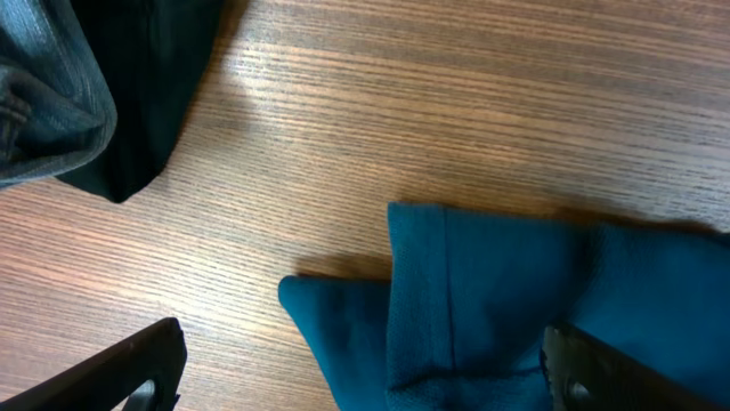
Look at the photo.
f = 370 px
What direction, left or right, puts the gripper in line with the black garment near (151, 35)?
left
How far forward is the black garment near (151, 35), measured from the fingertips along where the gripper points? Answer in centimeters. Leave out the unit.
6.5
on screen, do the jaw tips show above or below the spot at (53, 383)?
above
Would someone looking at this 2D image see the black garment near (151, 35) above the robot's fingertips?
yes
